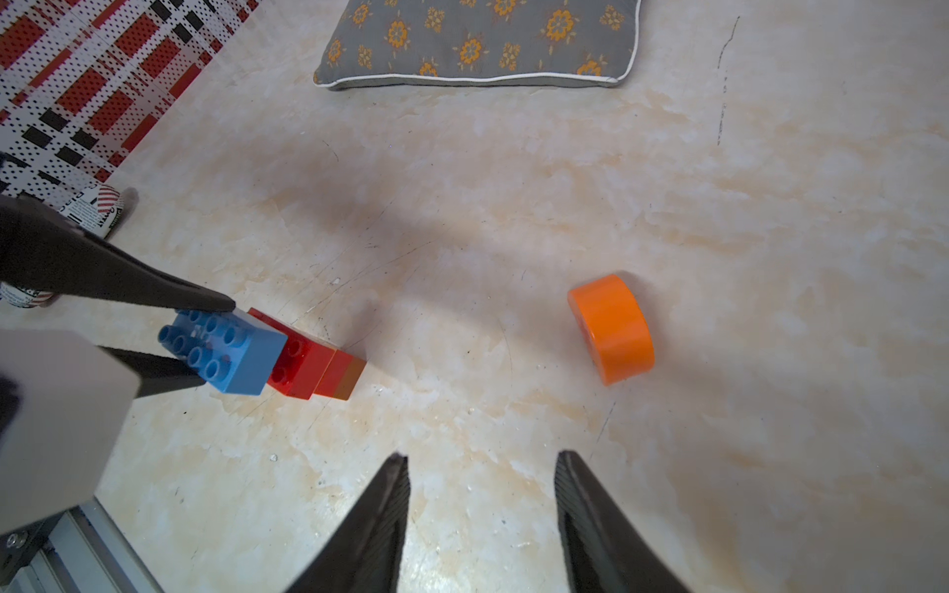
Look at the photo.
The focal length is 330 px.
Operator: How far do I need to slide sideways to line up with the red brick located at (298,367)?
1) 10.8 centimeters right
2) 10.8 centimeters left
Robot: 2
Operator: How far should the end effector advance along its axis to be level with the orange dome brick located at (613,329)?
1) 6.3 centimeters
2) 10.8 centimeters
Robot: 2
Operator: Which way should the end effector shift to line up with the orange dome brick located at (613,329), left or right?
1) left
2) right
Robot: 2
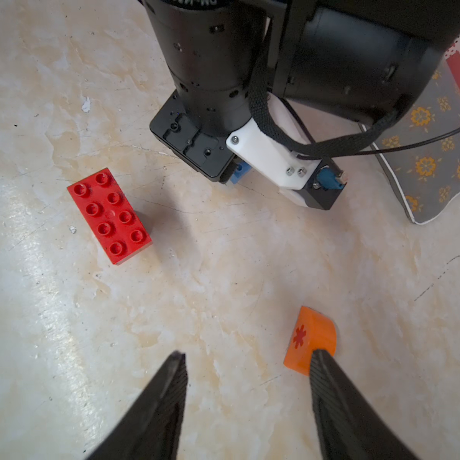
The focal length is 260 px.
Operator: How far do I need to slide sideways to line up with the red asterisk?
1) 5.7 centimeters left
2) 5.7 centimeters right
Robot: 2
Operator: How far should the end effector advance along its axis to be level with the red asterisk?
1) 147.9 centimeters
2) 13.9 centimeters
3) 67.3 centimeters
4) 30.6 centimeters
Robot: 2
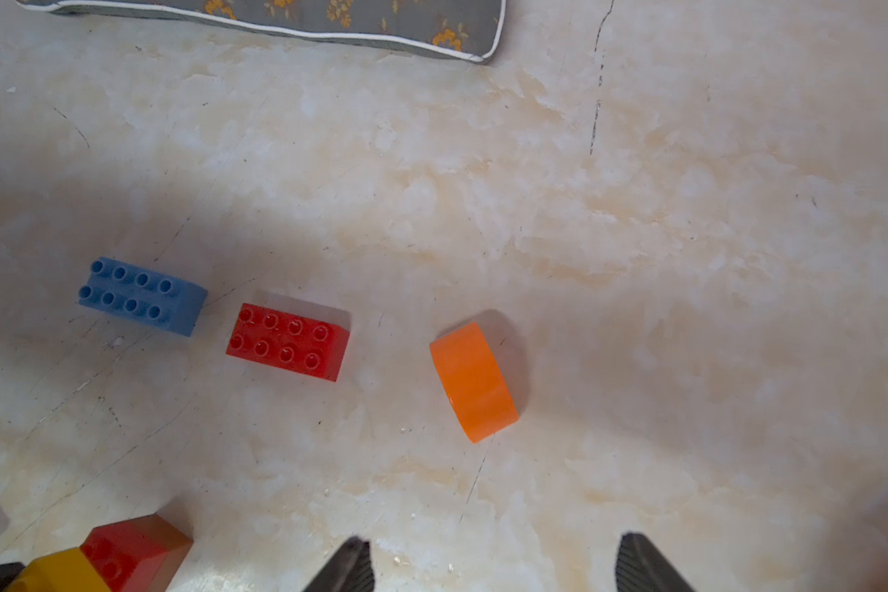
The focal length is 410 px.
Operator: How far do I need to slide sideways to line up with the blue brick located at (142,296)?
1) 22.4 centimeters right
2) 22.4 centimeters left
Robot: 2
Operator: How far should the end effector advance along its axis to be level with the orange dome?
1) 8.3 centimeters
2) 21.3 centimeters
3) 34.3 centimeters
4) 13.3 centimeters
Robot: 4
